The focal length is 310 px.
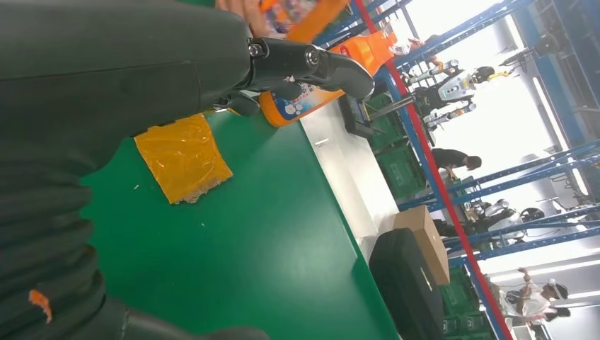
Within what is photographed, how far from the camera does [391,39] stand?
50.8 centimetres

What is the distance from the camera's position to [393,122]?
224.0 cm

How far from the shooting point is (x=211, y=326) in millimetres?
356

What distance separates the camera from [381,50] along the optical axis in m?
0.515
